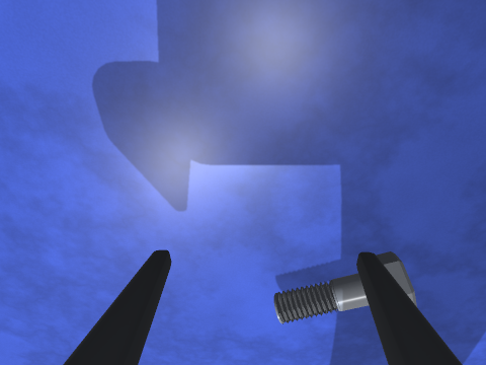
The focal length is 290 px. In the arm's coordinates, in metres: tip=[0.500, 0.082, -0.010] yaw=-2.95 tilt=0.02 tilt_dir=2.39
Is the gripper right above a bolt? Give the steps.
Bolt: pixel (336, 293)
Where the gripper would land: (263, 216)
Gap right in the image ≈ 0.036 m
Gap up in the image ≈ -0.035 m
Image right, in the arm's axes = (cos(yaw), sin(yaw)) = (cos(-2.95), sin(-2.95)) = (-0.982, -0.190)
Image up, in the arm's axes = (-sin(yaw), cos(yaw)) = (0.190, -0.982)
Move = gap right * image right + gap up * image up = 0.036 * (-0.982, -0.190) + (-0.035) * (0.190, -0.982) = (-0.042, 0.028) m
Goal = tip + move = (0.500, 0.082) + (-0.042, 0.028) = (0.458, 0.110) m
Distance to move = sqrt((-0.042)^2 + 0.028^2) = 0.050 m
Lined up (within 0.02 m)? 0.050 >= 0.02, so no
